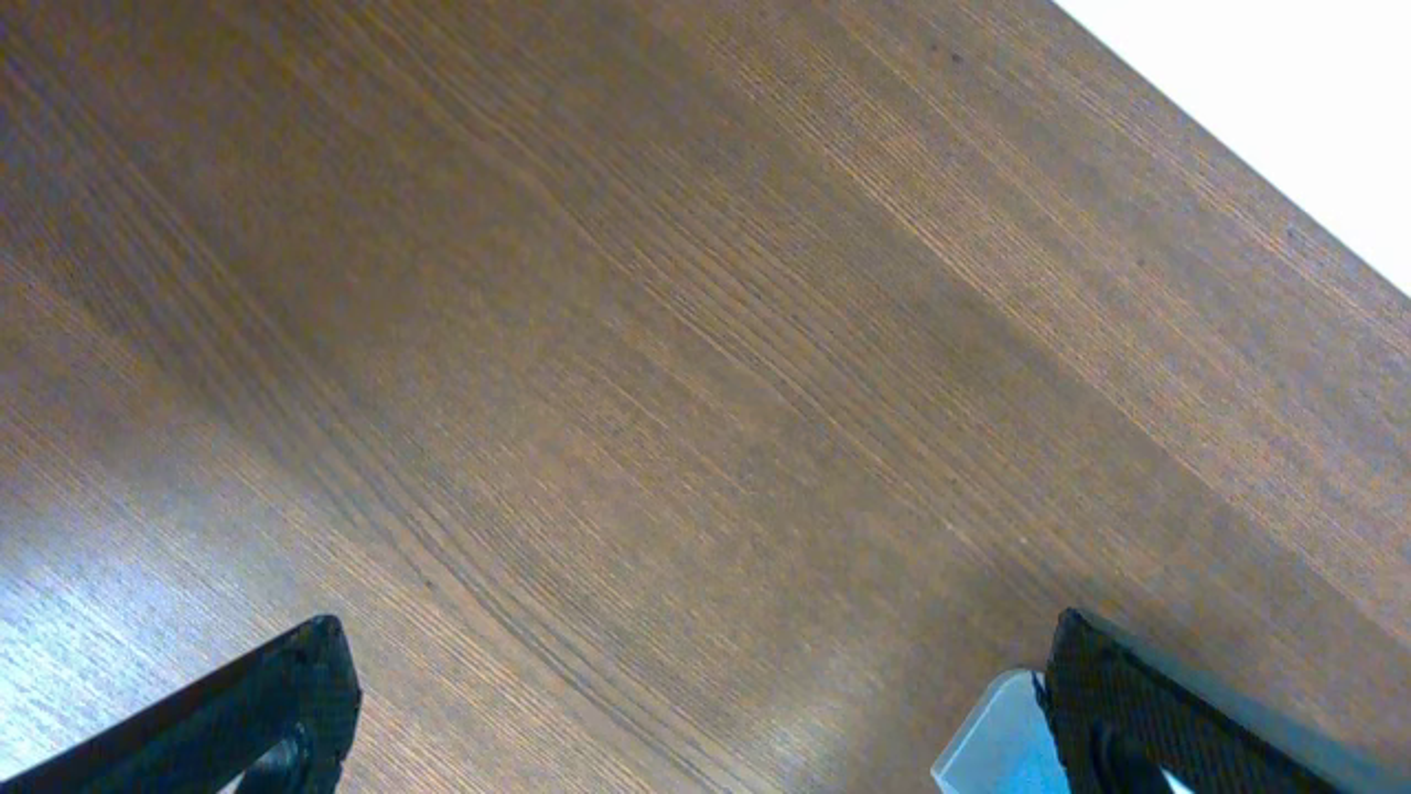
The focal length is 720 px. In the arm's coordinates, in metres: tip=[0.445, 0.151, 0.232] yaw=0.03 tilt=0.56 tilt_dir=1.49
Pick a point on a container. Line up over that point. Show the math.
Container: pixel (995, 746)
Spot straight below the gripper: (668, 520)
Offset right in the image: about 0.154 m
Offset up in the image: about -0.104 m
Image right, in the arm's axes = (cos(yaw), sin(yaw)) = (cos(0.03), sin(0.03)) = (1.000, 0.030)
Image up, in the arm's axes = (-sin(yaw), cos(yaw)) = (-0.030, 1.000)
Move = offset right * image right + offset up * image up = 0.154 * (1.000, 0.030) + (-0.104) * (-0.030, 1.000) = (0.157, -0.099) m
New position = tip + move = (0.445, 0.151) + (0.157, -0.099) = (0.602, 0.052) m
Length of the move = sqrt(0.157^2 + (-0.099)^2) = 0.186 m
Lined up before the move (within 0.02 m)? 0.186 >= 0.02, so no
